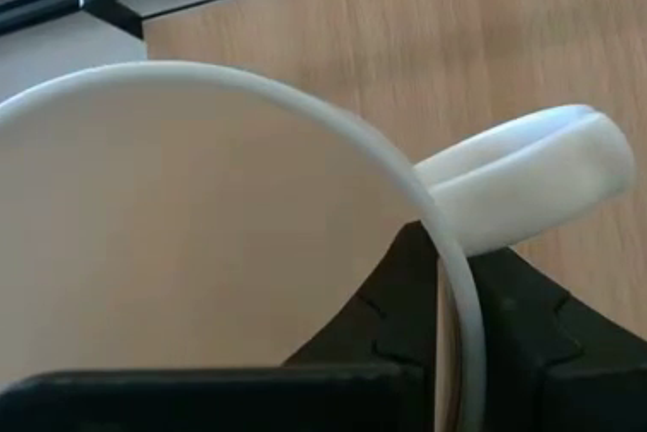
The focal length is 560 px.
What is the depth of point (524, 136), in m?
0.105
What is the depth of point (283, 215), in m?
0.121
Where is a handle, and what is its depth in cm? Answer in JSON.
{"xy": [528, 174], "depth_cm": 9.8}
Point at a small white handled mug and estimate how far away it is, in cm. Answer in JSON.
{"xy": [161, 203], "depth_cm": 12.1}
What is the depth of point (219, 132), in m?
0.111
